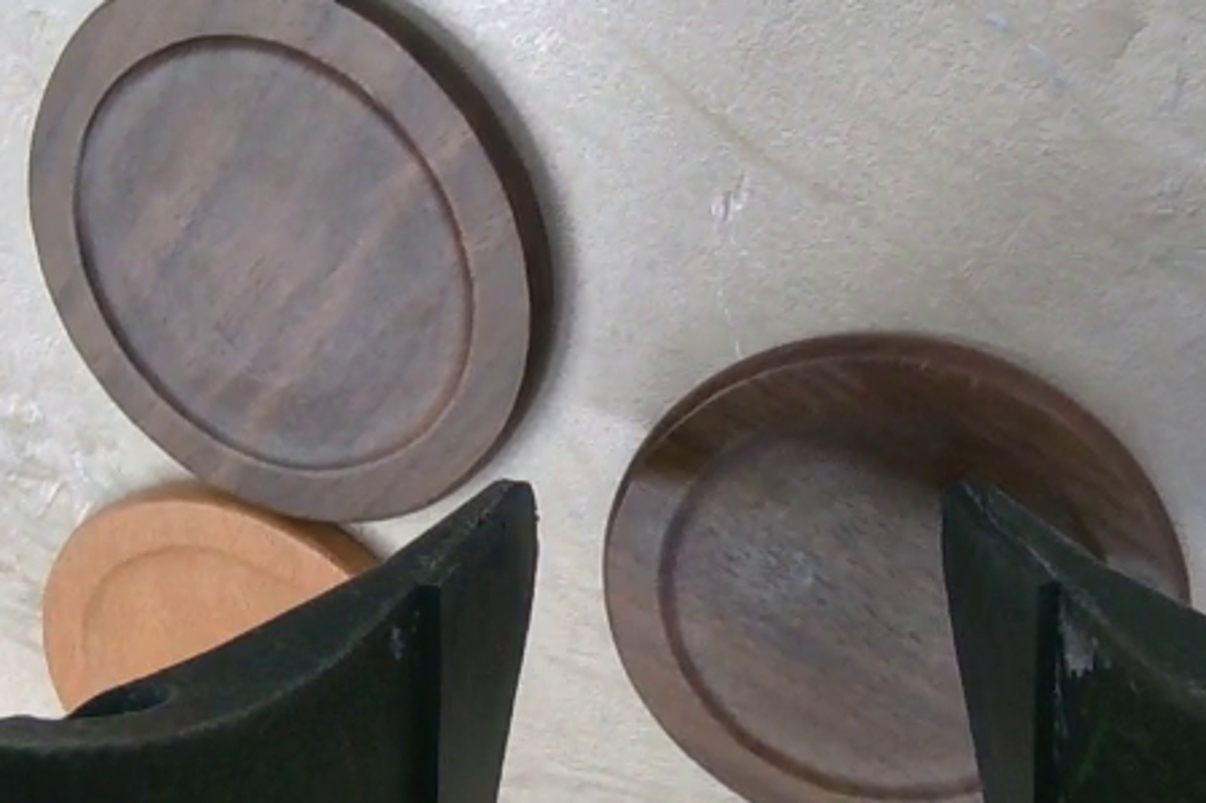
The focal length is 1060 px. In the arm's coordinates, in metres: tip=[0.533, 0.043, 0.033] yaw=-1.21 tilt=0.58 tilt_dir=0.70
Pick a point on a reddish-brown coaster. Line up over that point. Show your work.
Reddish-brown coaster: pixel (777, 608)
Spot straight below the gripper: (752, 470)
Gap right in the image ≈ 0.004 m
Gap up in the image ≈ -0.024 m
Image right, in the arm's axes = (cos(yaw), sin(yaw)) = (cos(-1.21), sin(-1.21)) = (0.353, -0.936)
Image up, in the arm's axes = (-sin(yaw), cos(yaw)) = (0.936, 0.353)
Move = gap right · image right + gap up · image up = 0.004 · (0.353, -0.936) + (-0.024) · (0.936, 0.353) = (-0.021, -0.012) m
New position = tip + move = (0.533, 0.043) + (-0.021, -0.012) = (0.512, 0.031) m
Distance to move = √((-0.021)² + (-0.012)²) = 0.024 m
Lined up before moving (within 0.02 m)? 0.024 ≥ 0.02, so no
